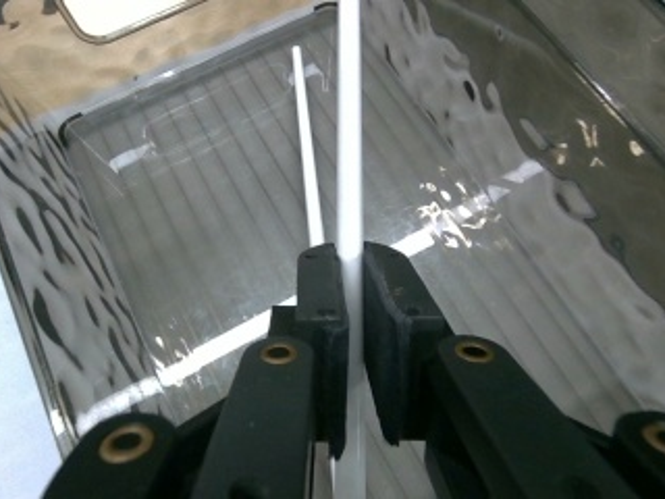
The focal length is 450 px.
- How far from the camera would you say point <260, 154> is (inches)? Digits only.
= 8
- What's the depth of point <289, 242> in this frame (inches)? Digits only.
= 7
- Check whether the distance from the camera to point <360, 254> exceeds 8 inches. True or false?
= False
- Need the farther of point <537, 57> and point <379, 104> from the camera.
= point <379, 104>
- Compute the depth of point <530, 441> in camera coordinates. Use inches. Digits only.
= 2
- What is the true 3D distance from point <289, 242> to point <537, 57> (inches)? Digits only.
= 4
- How much is the distance from point <360, 254> to point <260, 154> (inches)? Digits only.
= 4
